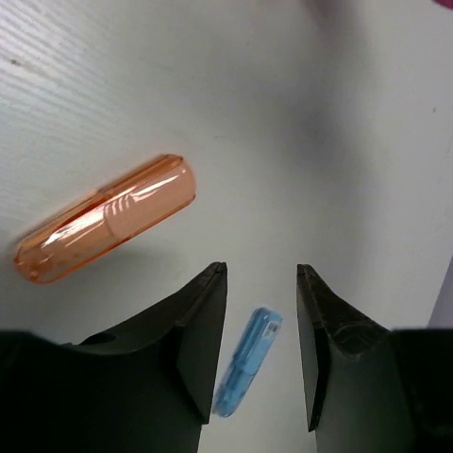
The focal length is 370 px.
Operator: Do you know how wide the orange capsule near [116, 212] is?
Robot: 2.4cm.
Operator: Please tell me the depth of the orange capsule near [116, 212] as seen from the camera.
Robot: 16.1cm.
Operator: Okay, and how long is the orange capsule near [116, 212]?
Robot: 8.4cm.
